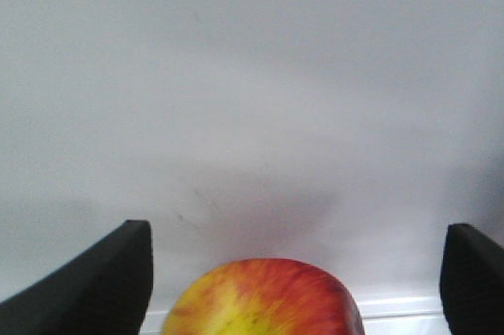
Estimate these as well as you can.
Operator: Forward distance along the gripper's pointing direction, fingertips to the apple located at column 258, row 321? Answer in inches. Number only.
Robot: 0.8
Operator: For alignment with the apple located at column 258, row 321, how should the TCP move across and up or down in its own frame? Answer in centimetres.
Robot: left 1.3, down 3.7
